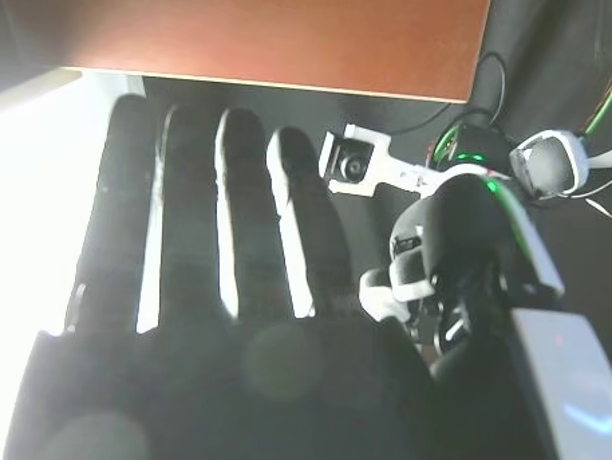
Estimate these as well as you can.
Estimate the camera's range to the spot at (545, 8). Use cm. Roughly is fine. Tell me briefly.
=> In camera coordinates, the spot at (545, 8) has a depth of 61 centimetres.
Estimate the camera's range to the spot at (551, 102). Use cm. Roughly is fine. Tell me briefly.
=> In camera coordinates, the spot at (551, 102) has a depth of 69 centimetres.
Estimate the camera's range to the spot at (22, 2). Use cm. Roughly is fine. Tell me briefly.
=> In camera coordinates, the spot at (22, 2) has a depth of 26 centimetres.
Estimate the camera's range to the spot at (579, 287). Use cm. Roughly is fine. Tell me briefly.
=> In camera coordinates, the spot at (579, 287) has a depth of 86 centimetres.
